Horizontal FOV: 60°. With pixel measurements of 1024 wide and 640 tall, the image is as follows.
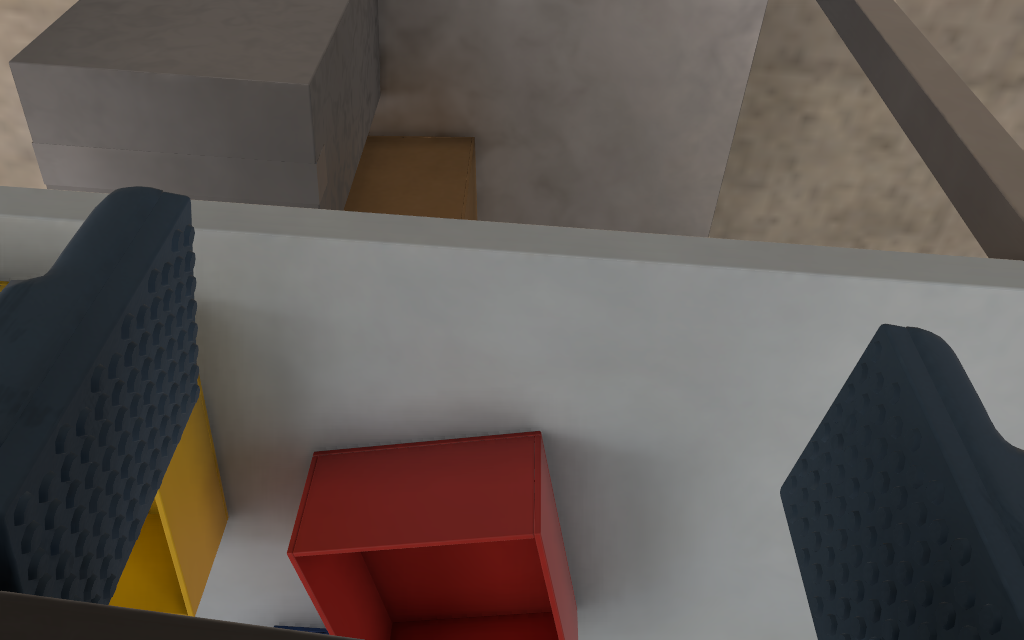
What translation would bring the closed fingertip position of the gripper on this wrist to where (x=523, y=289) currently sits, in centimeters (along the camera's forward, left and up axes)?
(35.6, -0.5, 2.3)

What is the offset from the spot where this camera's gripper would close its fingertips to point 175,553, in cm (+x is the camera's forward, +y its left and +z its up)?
(38.6, 19.9, -13.1)

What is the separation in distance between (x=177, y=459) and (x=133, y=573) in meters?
0.125

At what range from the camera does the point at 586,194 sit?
1.292m

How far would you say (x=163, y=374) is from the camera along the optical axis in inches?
4.50

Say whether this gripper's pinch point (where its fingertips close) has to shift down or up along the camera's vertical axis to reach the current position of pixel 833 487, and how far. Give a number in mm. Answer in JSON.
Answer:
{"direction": "down", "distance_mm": 19}

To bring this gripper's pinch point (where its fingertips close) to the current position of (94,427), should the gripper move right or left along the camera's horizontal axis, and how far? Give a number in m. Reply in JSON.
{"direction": "left", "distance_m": 0.046}

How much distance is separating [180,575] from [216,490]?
0.227ft

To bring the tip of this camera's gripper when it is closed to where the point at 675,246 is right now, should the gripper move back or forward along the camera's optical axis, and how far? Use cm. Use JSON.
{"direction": "forward", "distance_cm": 35.6}

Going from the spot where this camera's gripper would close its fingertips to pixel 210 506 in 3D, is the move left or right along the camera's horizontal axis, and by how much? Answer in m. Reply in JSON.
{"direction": "left", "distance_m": 0.198}

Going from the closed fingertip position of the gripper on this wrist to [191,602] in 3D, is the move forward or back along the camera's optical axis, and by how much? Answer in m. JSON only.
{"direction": "forward", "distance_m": 0.421}

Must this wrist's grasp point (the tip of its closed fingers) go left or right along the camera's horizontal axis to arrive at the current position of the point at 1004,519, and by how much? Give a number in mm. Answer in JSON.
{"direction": "right", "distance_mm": 53}

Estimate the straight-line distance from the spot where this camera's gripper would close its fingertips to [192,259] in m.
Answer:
0.048

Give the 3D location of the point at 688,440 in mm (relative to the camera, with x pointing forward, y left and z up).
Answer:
(561, -112, -76)

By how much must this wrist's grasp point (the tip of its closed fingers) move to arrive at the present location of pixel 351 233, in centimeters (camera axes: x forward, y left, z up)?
(34.4, 8.8, 5.3)

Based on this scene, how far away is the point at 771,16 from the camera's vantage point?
126.0 cm

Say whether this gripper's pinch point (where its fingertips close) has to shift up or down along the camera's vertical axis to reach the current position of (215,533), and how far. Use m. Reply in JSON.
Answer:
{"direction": "down", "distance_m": 0.137}

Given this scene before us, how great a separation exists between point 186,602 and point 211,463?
8.6cm

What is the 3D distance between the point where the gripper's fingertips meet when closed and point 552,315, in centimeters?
36.8

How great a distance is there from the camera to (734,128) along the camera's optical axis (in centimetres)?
121.9
